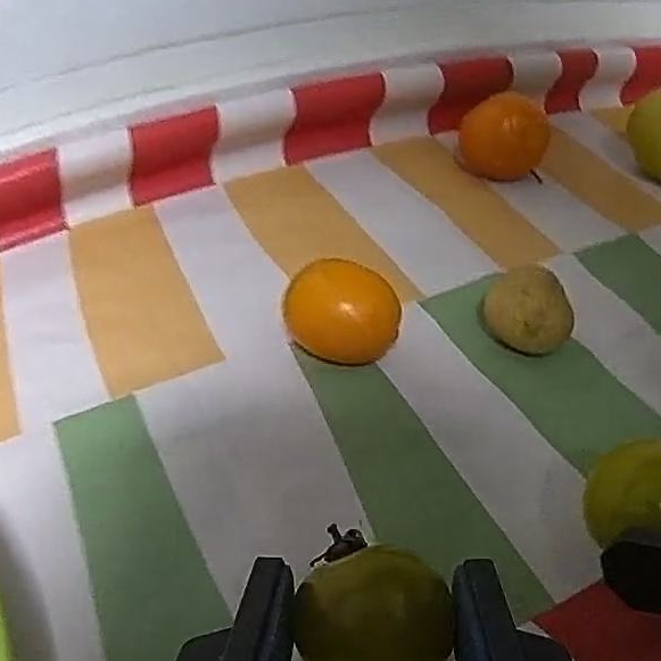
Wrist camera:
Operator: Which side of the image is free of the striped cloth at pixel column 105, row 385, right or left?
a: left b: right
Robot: b
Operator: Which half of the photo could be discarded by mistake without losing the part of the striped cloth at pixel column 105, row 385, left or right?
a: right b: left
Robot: a
